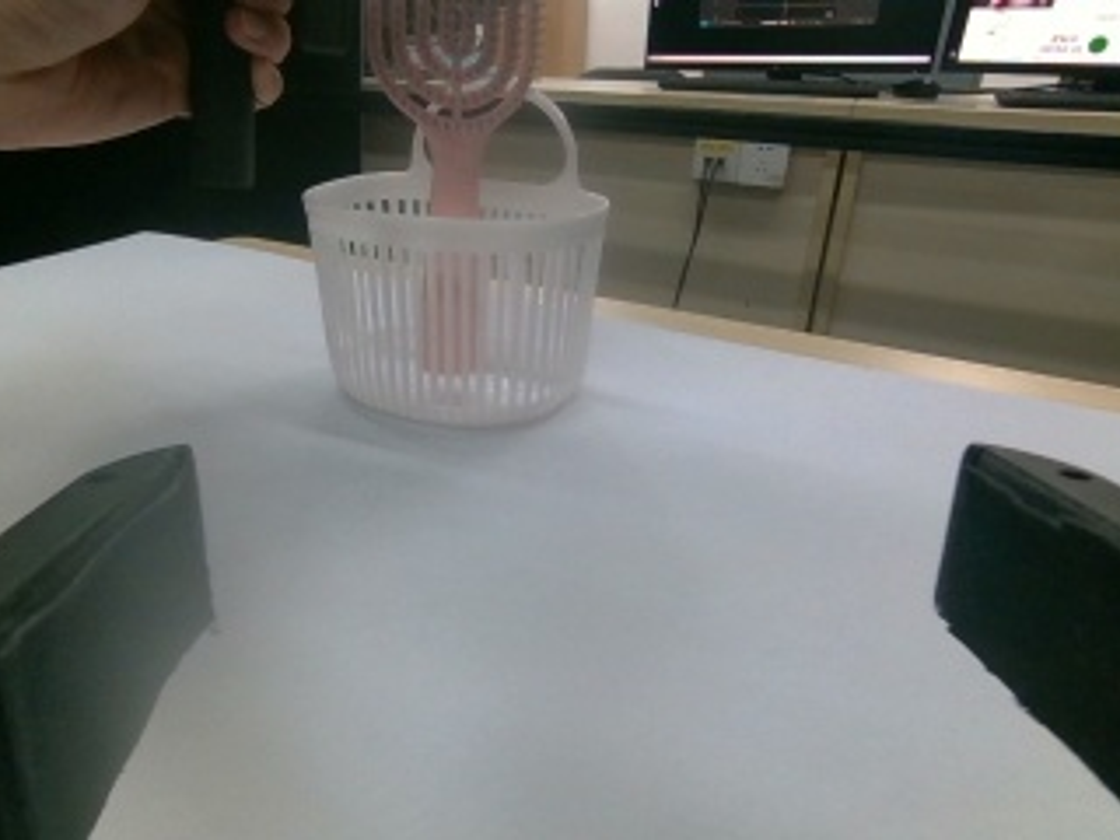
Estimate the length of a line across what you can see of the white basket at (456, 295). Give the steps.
Real size ≈ 12.7 cm
Edge pixels: (318, 289), (598, 245)
Apparent size = √((598 - 318)² + (289 - 245)²) = 283 px
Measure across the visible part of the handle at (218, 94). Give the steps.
Real size ≈ 2.3 cm
Edge pixels: (192, 95), (255, 93)
Apparent size = √((255 - 192)² + (95 - 93)²) = 63 px
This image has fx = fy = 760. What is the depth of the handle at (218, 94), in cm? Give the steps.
Depth = focal length · real size / apparent size = 760 · 2.3 / 63 = 27.7 cm
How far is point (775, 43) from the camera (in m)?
1.631
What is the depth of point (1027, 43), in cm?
139.2
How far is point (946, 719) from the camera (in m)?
0.198
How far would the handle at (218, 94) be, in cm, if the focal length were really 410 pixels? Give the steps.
Depth = focal length · real size / apparent size = 410 · 2.3 / 63 = 15.0 cm
